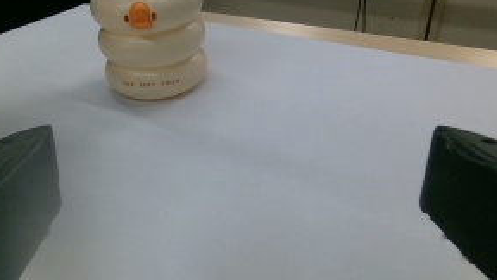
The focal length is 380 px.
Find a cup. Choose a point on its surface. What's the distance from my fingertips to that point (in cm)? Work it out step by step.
Where the fingertips would meet: pixel (234, 135), depth ≈ 11.2 cm
Cup: pixel (150, 23), depth ≈ 30.5 cm
Forward = object depth − fingertip depth = 30.5 − 11.2 = 19.3 cm
Right of the fingertips ≈ -5.3 cm
Down from the fingertips ≈ -8.0 cm
Straight-line distance = √(forward² + right² + down²) = √(19.3² + (-5.3)² + (-8.0)²) = 21.6 cm
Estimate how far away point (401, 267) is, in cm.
18.5
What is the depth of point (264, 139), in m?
0.287
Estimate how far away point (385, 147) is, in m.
0.265
